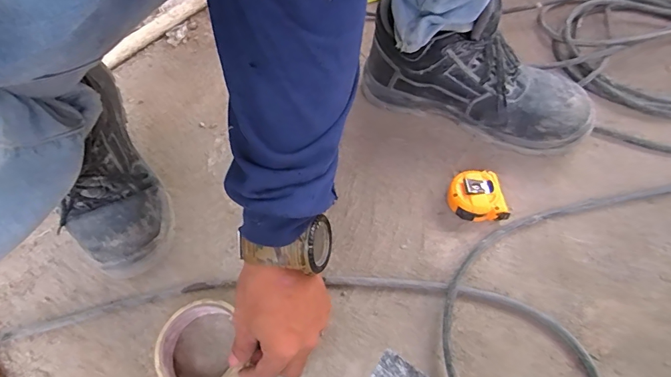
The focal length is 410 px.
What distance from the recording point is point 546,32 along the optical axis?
0.626 m

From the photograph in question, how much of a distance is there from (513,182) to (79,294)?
0.520 m

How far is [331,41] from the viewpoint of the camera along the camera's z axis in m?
0.223

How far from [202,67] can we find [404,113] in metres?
0.330

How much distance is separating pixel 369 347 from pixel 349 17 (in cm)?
31.1

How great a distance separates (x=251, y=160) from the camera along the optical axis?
0.288 meters

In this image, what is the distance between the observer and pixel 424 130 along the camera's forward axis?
21.70 inches

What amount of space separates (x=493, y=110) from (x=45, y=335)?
1.823ft

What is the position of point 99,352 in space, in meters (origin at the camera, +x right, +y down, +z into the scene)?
(-0.244, 0.169, 0.422)

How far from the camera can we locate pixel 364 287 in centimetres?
43.7

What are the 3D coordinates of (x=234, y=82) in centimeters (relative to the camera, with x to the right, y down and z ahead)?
(-6.4, -6.8, 26.1)

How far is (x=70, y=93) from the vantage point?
34.1 centimetres

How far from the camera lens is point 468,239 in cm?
46.1

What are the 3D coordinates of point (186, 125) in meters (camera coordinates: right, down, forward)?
(-0.213, -0.090, 0.584)

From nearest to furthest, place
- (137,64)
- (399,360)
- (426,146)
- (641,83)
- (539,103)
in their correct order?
(399,360) → (539,103) → (426,146) → (641,83) → (137,64)

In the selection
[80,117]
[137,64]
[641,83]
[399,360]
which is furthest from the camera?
[137,64]

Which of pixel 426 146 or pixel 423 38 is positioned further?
pixel 426 146

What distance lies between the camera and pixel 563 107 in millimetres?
473

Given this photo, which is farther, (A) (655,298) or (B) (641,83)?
(B) (641,83)

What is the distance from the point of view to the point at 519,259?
444mm

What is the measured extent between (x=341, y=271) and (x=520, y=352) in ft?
0.635

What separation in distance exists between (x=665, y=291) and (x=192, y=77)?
0.667 metres

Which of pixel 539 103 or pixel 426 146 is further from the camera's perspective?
pixel 426 146
